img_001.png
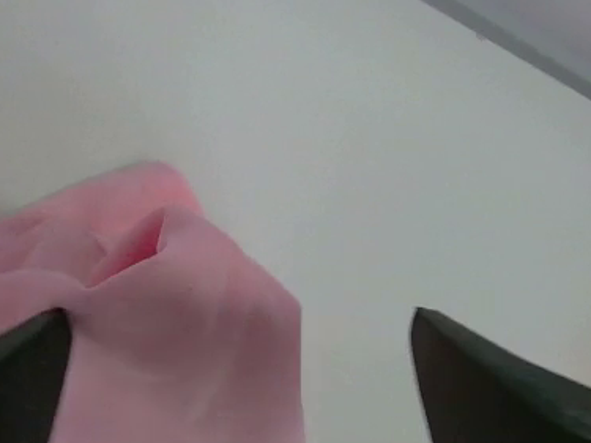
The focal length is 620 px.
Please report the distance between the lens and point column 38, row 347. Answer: 4.9 in, roughly.
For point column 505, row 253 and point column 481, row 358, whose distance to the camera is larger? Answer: Point column 505, row 253 is further away.
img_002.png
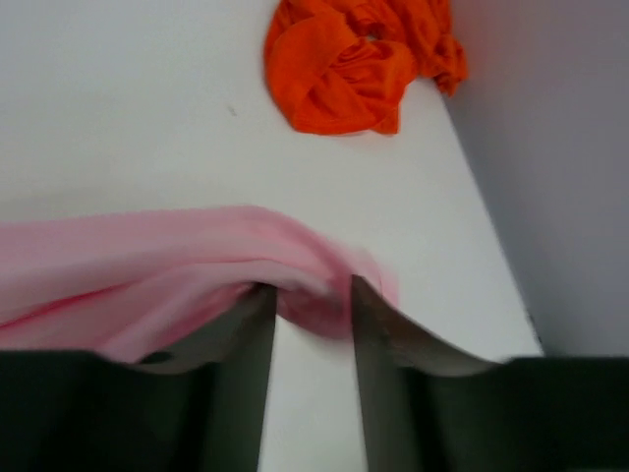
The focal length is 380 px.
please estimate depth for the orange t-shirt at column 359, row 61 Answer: It's roughly 15.9 in from the lens.
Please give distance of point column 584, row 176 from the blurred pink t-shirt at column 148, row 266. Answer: I get 19.4 in.
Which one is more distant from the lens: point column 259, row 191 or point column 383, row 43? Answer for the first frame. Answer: Point column 383, row 43 is farther.
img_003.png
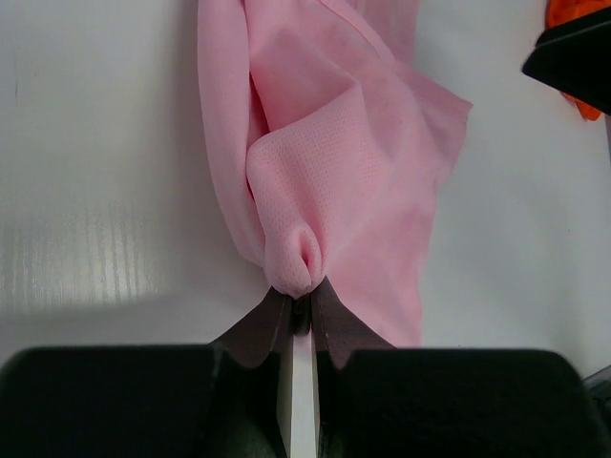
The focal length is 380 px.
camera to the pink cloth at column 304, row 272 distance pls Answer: That's 5.0 in.
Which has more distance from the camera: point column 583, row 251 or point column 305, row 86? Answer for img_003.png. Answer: Point column 583, row 251.
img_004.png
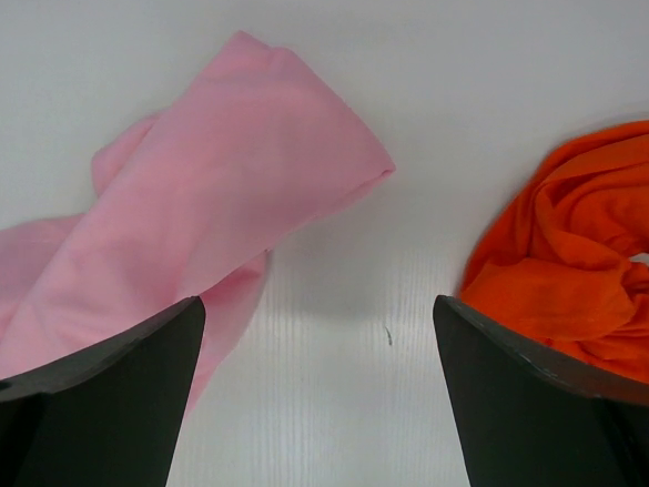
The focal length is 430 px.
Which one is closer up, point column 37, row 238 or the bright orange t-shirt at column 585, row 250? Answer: Closer: the bright orange t-shirt at column 585, row 250
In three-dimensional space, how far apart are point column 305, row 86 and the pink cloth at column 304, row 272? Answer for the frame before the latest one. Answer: Best guess: 3.8 in.
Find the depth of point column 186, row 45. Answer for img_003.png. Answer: I'd say 7.1 in.
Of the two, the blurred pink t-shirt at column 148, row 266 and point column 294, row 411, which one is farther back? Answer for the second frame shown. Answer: Farther: point column 294, row 411
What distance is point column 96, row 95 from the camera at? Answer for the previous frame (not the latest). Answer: About 6.1 in from the camera.
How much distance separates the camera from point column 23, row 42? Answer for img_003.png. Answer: Roughly 5.6 in from the viewpoint.
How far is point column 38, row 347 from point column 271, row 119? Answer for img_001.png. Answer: Looks like 10.2 in.
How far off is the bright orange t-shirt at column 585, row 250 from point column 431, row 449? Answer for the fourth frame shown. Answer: About 6.9 in, straight-line.
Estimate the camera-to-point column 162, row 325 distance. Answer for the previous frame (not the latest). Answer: It's 6.5 in away.
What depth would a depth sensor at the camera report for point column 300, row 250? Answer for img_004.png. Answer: I'd say 12.5 in.
